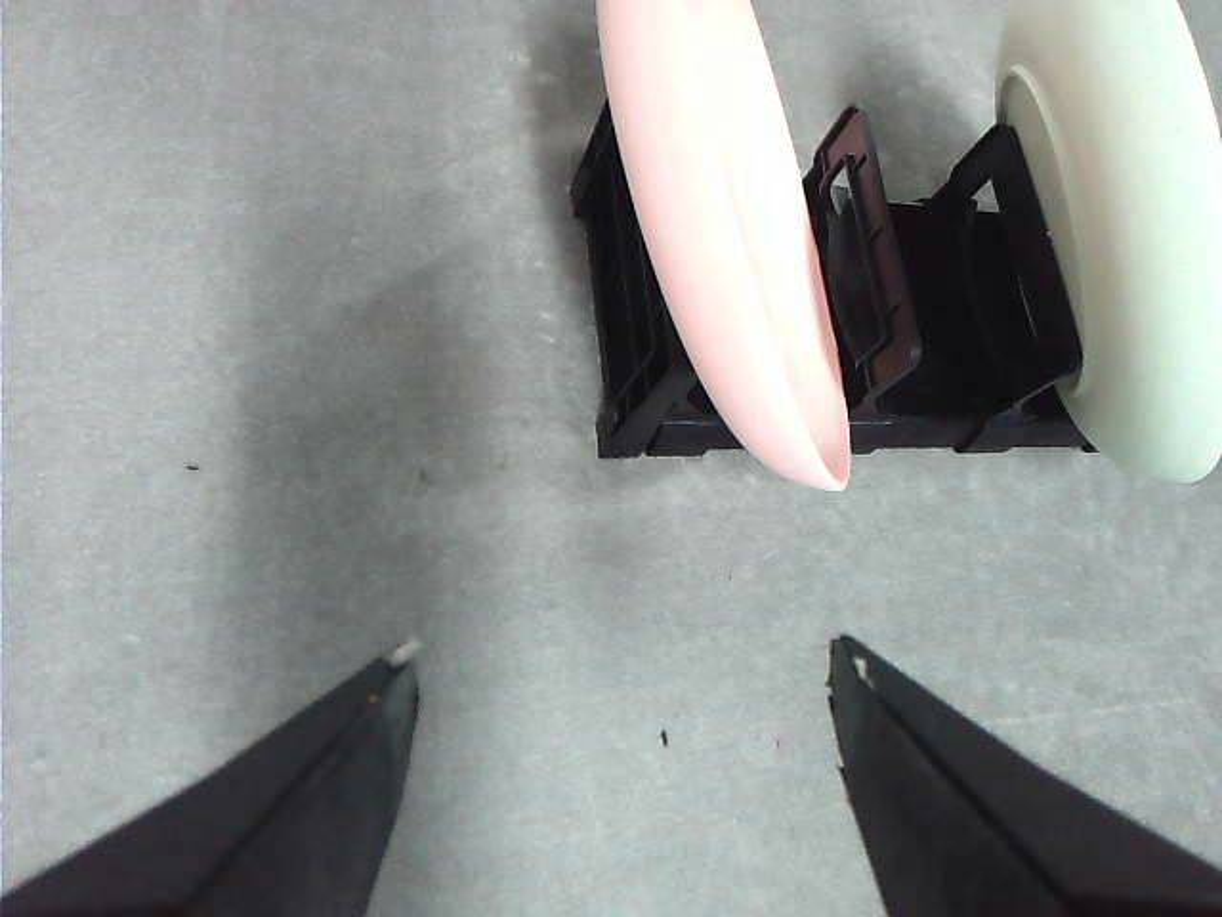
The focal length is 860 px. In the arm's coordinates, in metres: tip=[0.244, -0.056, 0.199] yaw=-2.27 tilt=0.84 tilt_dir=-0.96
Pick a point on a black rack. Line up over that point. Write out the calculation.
Black rack: pixel (957, 335)
Spot straight below the gripper: (478, 783)
Gap right in the picture ≈ 0.190 m
Gap up in the picture ≈ 0.182 m
Picture right, in the arm's axes = (cos(yaw), sin(yaw)) = (cos(-2.27), sin(-2.27)) = (-0.644, -0.765)
Picture up, in the arm's axes = (-sin(yaw), cos(yaw)) = (0.765, -0.644)
Move = gap right · picture right + gap up · picture up = 0.190 · (-0.644, -0.765) + 0.182 · (0.765, -0.644) = (0.017, -0.263) m
Target = tip + move = (0.244, -0.056) + (0.017, -0.263) = (0.261, -0.319) m
Distance to move = √(0.017² + (-0.263)²) = 0.264 m
Lined up before moving (within 0.02 m)? 0.264 ≥ 0.02, so no
